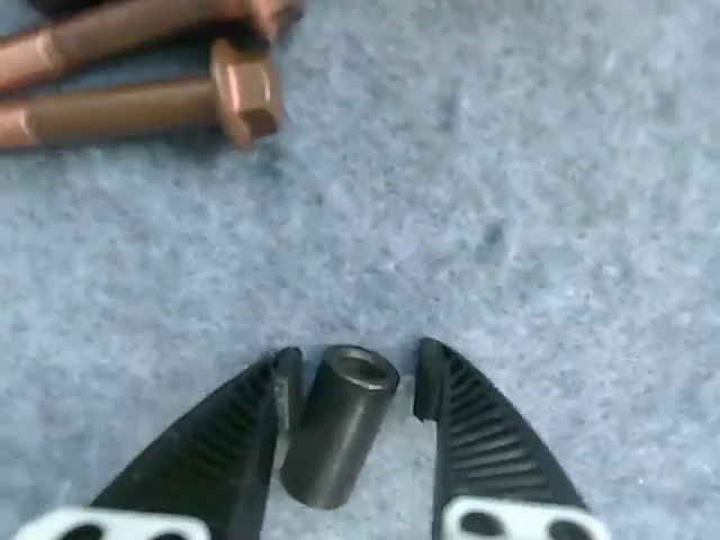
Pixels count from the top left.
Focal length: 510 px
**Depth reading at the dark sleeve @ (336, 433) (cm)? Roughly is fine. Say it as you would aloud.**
eleven centimetres

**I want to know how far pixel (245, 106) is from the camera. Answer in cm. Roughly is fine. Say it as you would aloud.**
nine centimetres

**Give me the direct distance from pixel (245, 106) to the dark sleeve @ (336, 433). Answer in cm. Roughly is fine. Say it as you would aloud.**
seven centimetres

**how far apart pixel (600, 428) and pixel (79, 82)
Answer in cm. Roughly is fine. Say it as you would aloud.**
fourteen centimetres

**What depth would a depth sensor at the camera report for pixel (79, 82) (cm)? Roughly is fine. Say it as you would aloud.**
ten centimetres

